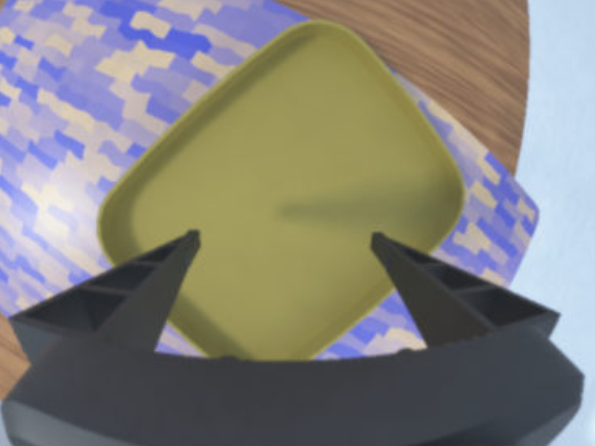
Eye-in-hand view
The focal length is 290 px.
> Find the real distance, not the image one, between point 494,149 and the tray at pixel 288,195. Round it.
21 cm
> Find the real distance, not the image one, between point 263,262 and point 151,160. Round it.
12 cm
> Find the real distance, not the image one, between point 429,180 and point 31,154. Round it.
36 cm
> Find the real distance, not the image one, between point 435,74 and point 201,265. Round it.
26 cm
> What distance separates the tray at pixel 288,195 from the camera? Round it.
21 cm
